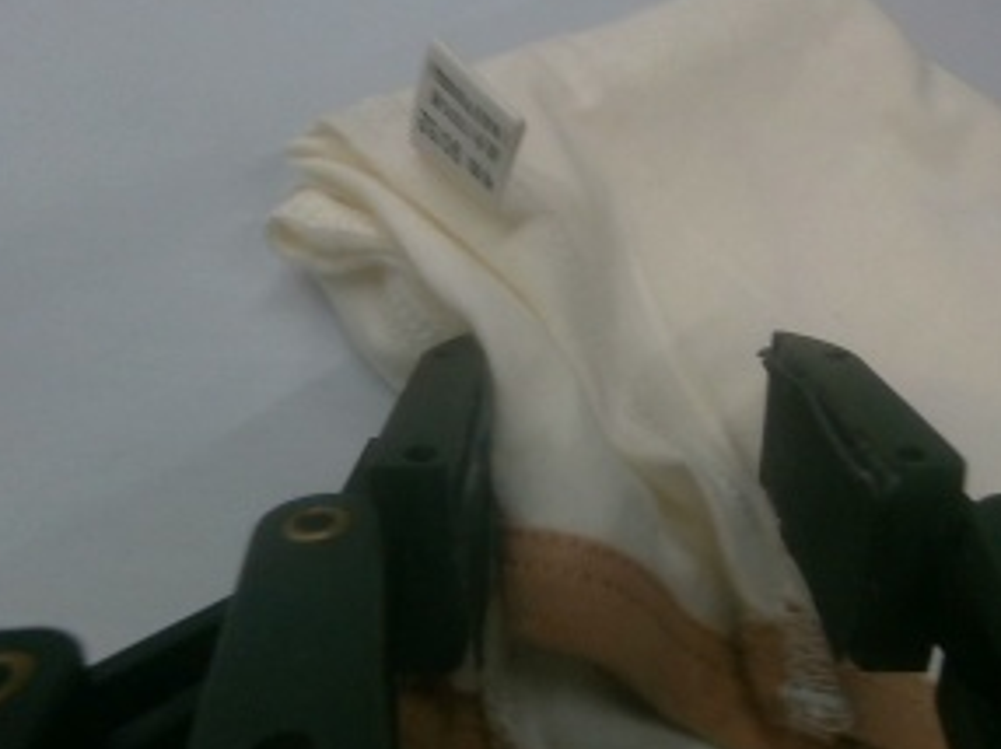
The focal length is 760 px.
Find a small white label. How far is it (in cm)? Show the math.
Position in the image: (463, 127)
Endpoints: (420, 85), (509, 169)
Span in the image = sqrt((509 - 420)**2 + (169 - 85)**2) = 122 px
Physical span ~ 1.5 cm
Distance = focal length * physical span / span in the image = 760 * 1.5 / 122 = 9.3 cm
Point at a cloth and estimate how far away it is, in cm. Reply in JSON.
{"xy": [775, 183], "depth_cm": 13.6}
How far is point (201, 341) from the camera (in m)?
0.11
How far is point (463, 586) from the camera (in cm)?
7.0
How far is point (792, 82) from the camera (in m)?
0.14
